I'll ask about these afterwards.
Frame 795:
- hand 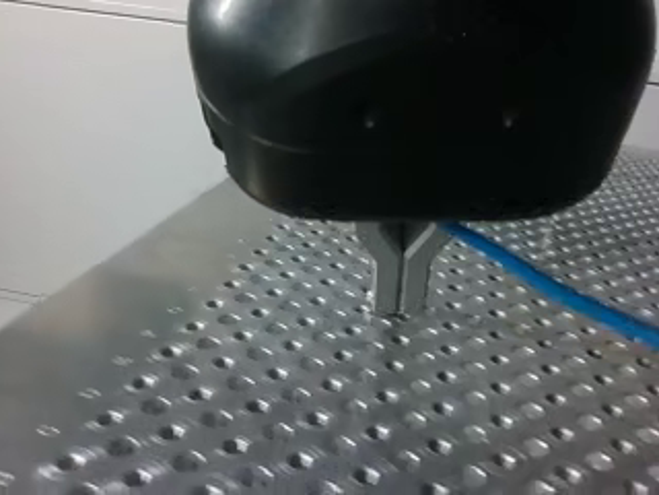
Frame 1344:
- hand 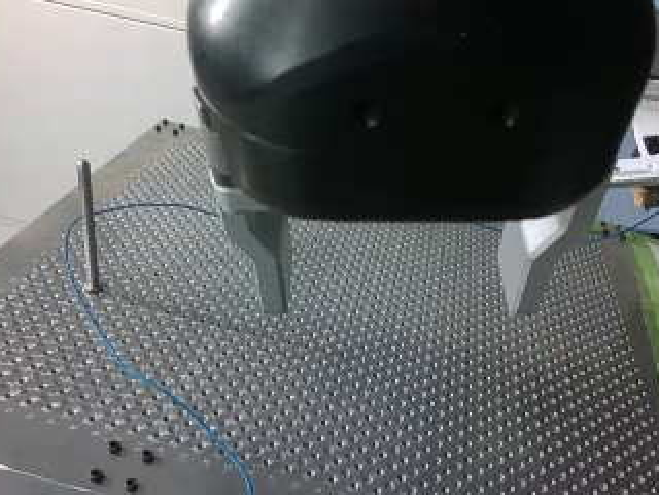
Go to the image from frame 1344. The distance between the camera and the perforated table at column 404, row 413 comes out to 62.3 cm.
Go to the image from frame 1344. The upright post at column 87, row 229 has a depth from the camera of 67.0 cm.
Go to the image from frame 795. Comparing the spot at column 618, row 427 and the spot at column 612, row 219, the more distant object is the spot at column 612, row 219.
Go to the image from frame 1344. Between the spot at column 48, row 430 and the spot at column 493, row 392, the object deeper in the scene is the spot at column 493, row 392.
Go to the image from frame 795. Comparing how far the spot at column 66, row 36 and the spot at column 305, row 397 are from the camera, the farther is the spot at column 66, row 36.
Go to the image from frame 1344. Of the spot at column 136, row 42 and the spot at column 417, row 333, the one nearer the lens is the spot at column 417, row 333.
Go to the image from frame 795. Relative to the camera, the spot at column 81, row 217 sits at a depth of 142.0 cm.
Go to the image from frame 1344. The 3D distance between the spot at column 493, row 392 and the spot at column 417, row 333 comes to 11.4 cm.
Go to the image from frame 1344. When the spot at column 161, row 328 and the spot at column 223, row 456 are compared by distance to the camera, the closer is the spot at column 223, row 456.
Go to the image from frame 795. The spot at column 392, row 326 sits 26.3 cm from the camera.
